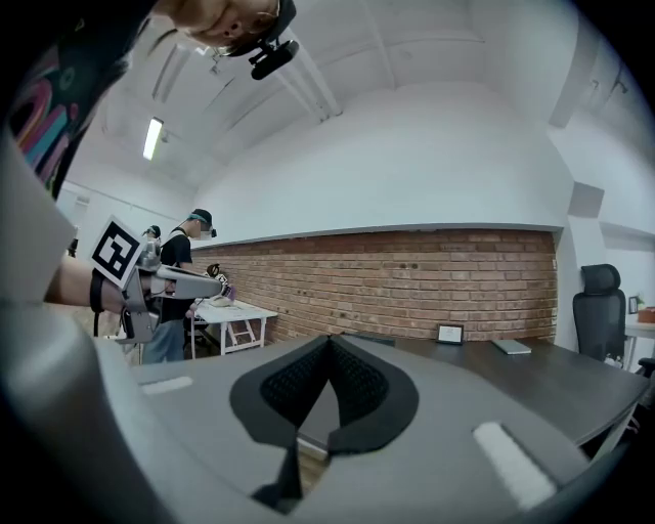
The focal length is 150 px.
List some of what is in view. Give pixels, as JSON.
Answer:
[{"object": "table", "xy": [532, 375]}]

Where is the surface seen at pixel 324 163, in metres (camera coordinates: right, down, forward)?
(-0.051, -0.811, 1.170)

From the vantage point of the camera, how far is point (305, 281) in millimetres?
1197

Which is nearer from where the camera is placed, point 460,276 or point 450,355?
point 450,355

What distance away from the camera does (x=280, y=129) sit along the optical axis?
1.675m

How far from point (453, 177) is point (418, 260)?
0.559m

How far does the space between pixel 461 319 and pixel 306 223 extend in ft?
3.914

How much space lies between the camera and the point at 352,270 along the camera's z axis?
104.4cm

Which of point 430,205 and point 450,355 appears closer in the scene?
point 450,355

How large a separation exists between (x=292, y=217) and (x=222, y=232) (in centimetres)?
123.7

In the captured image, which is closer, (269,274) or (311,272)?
(311,272)

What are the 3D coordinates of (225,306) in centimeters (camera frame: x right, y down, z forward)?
(-90.6, 40.3, 114.7)

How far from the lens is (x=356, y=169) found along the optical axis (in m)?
1.021

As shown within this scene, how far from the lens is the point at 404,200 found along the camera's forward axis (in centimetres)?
83.3

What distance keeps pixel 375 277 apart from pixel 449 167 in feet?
2.812

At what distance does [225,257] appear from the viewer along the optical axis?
1842mm

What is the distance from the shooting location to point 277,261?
1.372m

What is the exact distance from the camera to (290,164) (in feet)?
4.513
